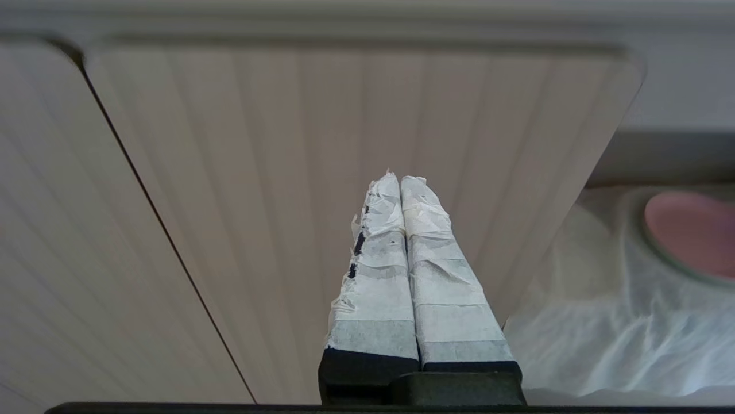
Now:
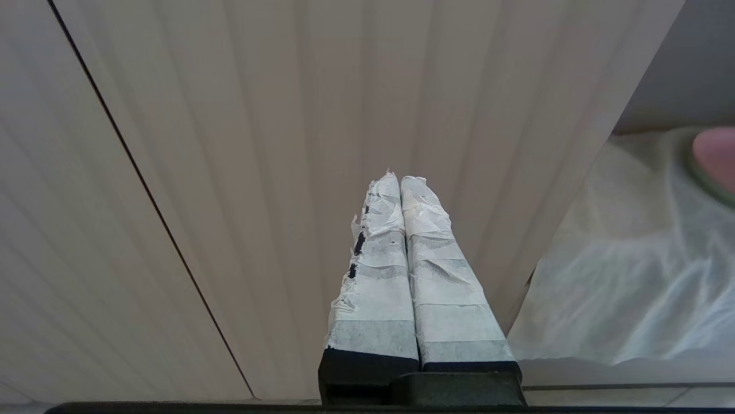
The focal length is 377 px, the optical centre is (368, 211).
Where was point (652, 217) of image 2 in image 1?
[605, 277]
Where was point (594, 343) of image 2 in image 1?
[561, 378]
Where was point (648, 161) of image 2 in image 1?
[608, 221]
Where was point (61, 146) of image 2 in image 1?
[128, 256]
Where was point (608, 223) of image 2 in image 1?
[567, 284]
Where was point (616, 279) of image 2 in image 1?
[574, 331]
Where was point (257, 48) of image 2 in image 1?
[281, 200]
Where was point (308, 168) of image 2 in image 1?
[317, 268]
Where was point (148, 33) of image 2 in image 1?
[202, 193]
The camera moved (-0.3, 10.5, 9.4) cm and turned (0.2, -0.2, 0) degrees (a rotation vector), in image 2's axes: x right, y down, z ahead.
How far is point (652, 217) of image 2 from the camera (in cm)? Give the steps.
Same point in image 1: (605, 277)
Lens distortion: small
Without the rotation = (605, 277) rotated by (-0.2, 0.2, 0) degrees = (607, 279)
Parallax in y = 279 − 217 = 62 px
Pixels from centre = 279 − 211 = 68 px
Depth = (focal length × move down − pixels from centre × move ahead) ÷ parallax = (377 × 10.5 − 68 × 9.4) ÷ 62 = (3958.5 − 639.2) ÷ 62 = 3319.3 ÷ 62 = 53.5 cm
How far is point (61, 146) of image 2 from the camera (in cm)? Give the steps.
Same point in image 1: (128, 256)
Lens distortion: small
Without the rotation = (128, 256) rotated by (-0.2, 0.2, 0) degrees = (130, 257)
Parallax in y = 257 − 146 = 111 px
Pixels from centre = 257 − 211 = 46 px
Depth = (focal length × move down − pixels from centre × move ahead) ÷ parallax = (377 × 10.5 − 46 × 9.4) ÷ 111 = (3958.5 − 432.4) ÷ 111 = 3526.1 ÷ 111 = 31.8 cm
